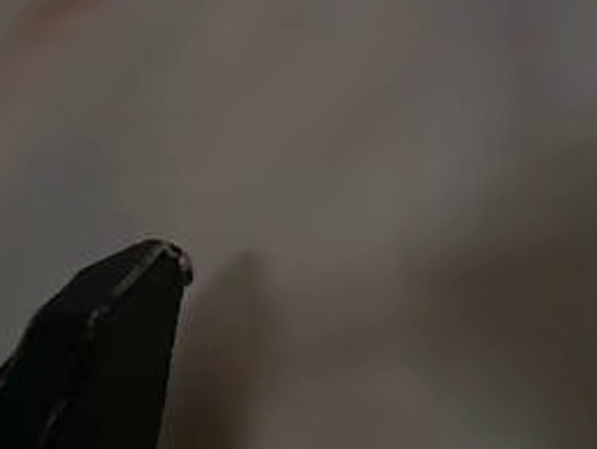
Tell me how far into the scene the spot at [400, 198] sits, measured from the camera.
11.9 cm

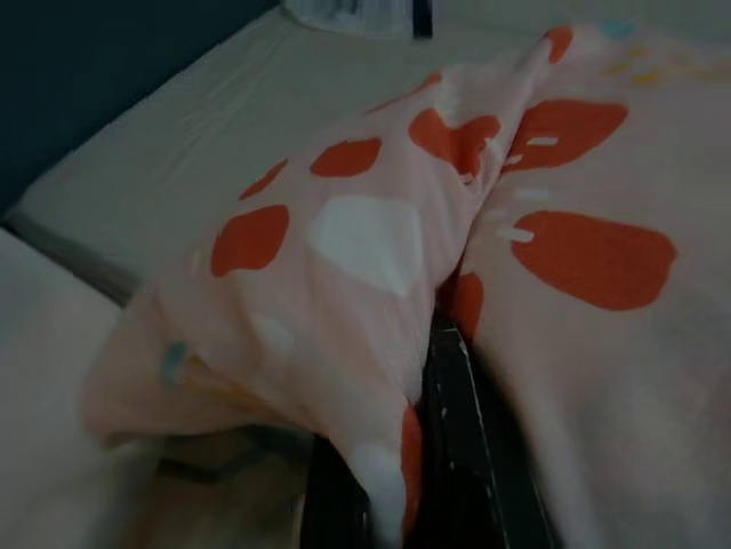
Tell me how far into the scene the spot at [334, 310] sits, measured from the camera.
7.4 cm

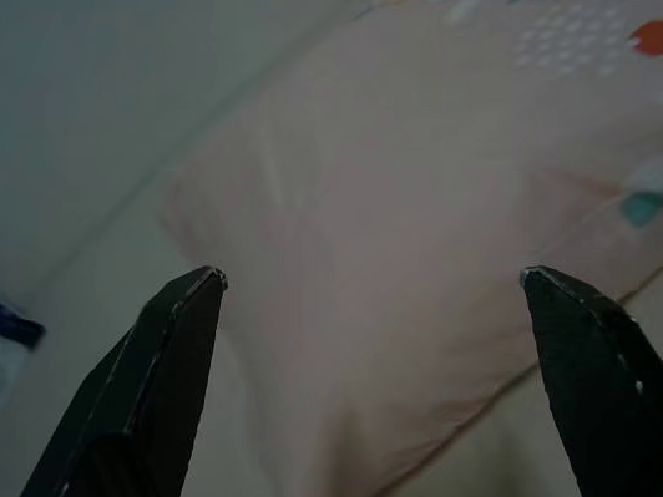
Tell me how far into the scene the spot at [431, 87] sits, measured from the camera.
32.8 cm

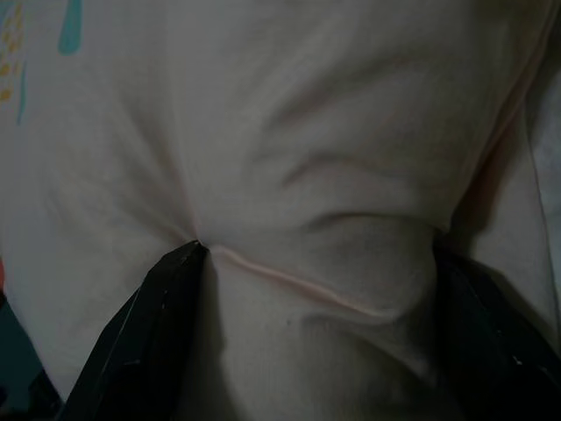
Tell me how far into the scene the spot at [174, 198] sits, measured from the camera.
10.6 cm

